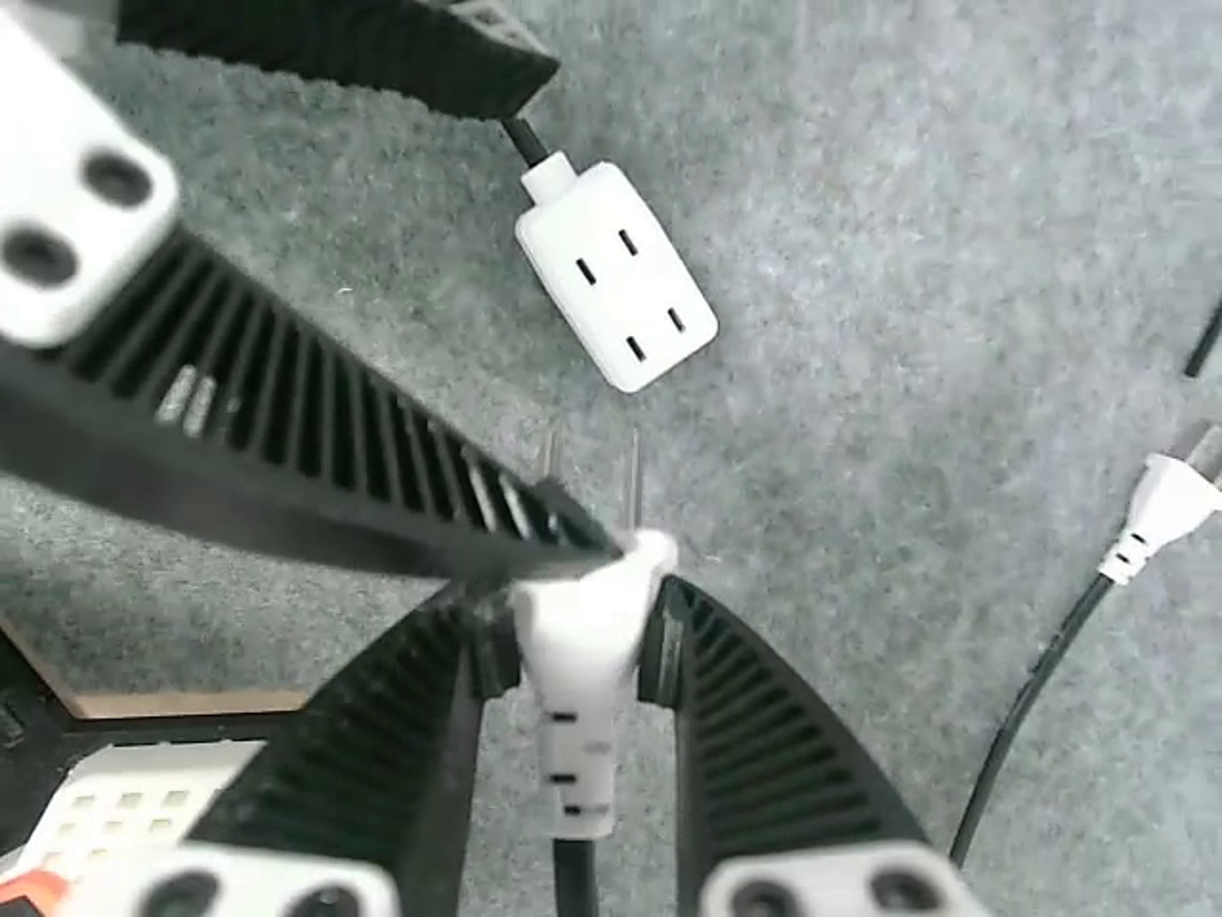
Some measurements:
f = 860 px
* **the loose white outlet socket tip-to-tip length:** 6 cm
* **breadth of the loose white outlet socket:** 3 cm
